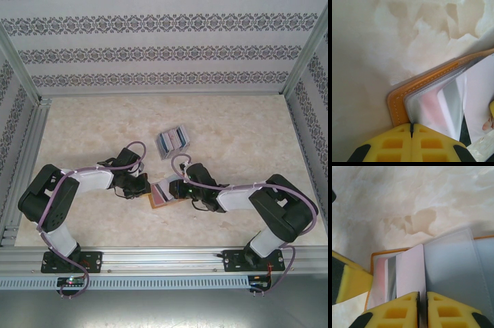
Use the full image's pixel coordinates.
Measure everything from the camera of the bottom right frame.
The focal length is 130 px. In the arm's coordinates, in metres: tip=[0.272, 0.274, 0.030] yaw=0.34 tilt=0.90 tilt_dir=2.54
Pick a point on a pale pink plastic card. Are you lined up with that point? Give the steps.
Pale pink plastic card: pixel (410, 274)
Spot straight below the gripper: (424, 298)
Error right in the picture ≈ -0.019 m
Error up in the picture ≈ 0.018 m
Picture right, in the arm's axes = (cos(yaw), sin(yaw)) = (cos(0.34), sin(0.34)) = (0.943, 0.333)
Picture up, in the arm's axes = (-sin(yaw), cos(yaw)) = (-0.333, 0.943)
Move = error right × picture right + error up × picture up = -0.019 × (0.943, 0.333) + 0.018 × (-0.333, 0.943) = (-0.024, 0.011) m
Goal = tip + move = (0.272, 0.274) + (-0.024, 0.011) = (0.248, 0.285) m
Length of the move = √((-0.024)² + 0.011²) = 0.026 m
Lined up (within 0.02 m)? 0.026 ≥ 0.02, so no
